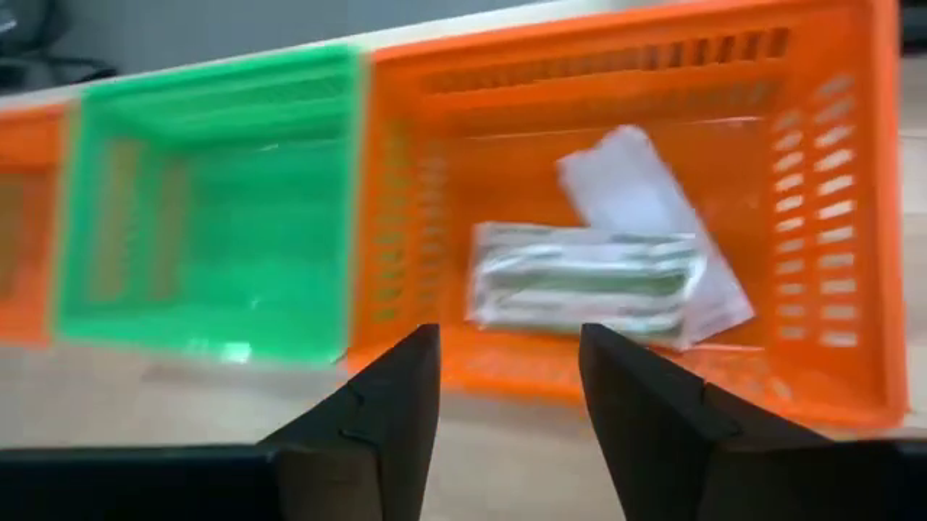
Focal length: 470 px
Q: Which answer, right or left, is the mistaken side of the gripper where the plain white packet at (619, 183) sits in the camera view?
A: left
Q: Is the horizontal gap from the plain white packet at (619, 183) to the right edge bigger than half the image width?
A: no
